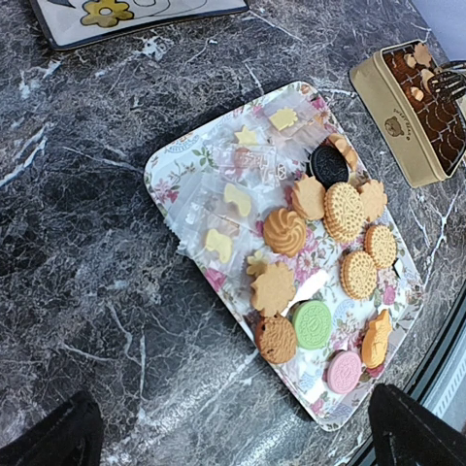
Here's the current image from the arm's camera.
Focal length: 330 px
Q1. Tell me: right or left, which direction moves the gripper away from the floral tray at (398, 293)?
A1. left

Q2. Keeping the golden cookie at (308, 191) where it is, which way must the floral tray at (398, 293) be moved to reach it, right or left?
A2. left

Q3. To get to the golden cookie, what vertical direction in the photo does the floral tray at (398, 293) need to move in?
A3. up

